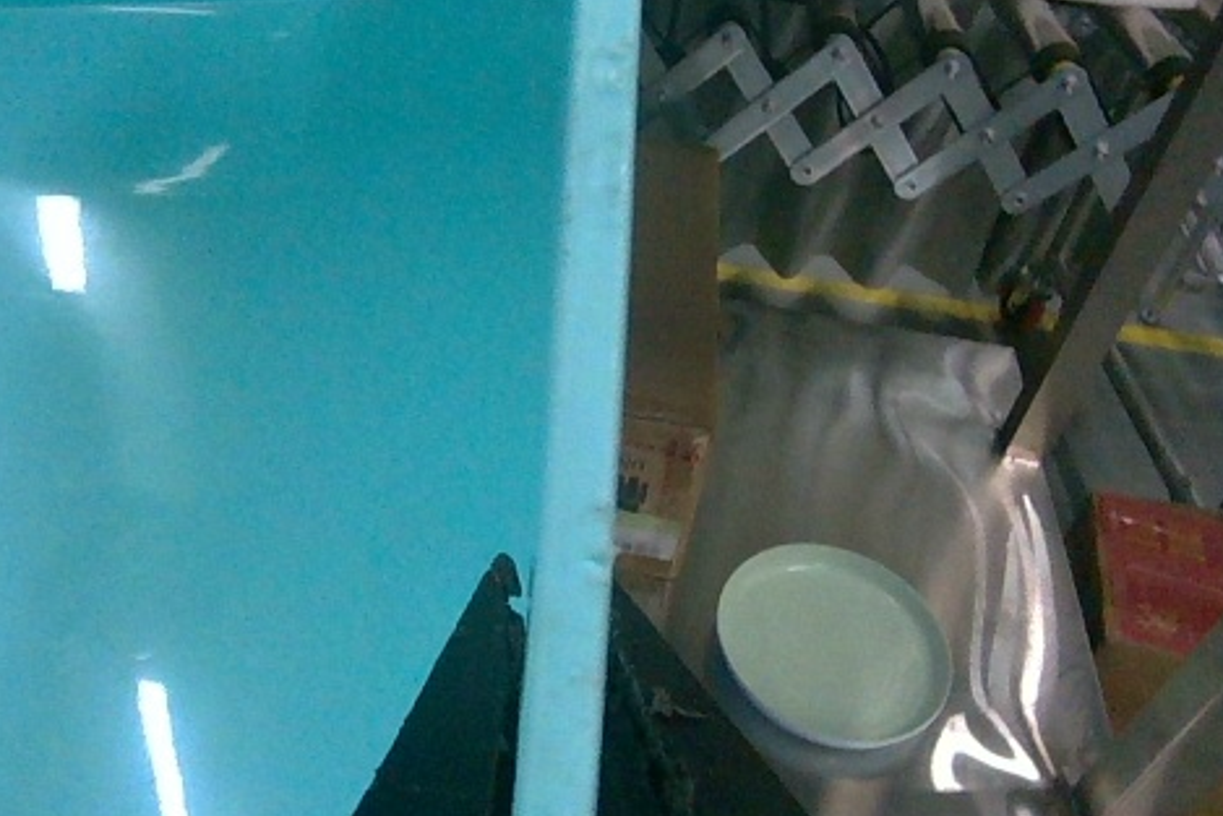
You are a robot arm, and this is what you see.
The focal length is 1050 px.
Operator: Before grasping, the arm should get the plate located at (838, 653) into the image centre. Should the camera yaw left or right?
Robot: Right
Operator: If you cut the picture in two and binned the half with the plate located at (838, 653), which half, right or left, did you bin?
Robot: Right
